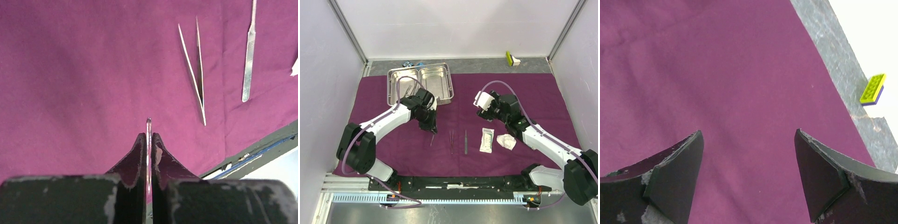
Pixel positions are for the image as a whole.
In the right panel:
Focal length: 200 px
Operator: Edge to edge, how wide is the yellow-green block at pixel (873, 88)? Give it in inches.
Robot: Roughly 1.5 in.
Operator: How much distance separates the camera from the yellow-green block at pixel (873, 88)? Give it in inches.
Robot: The yellow-green block at pixel (873, 88) sits about 18.9 in away.
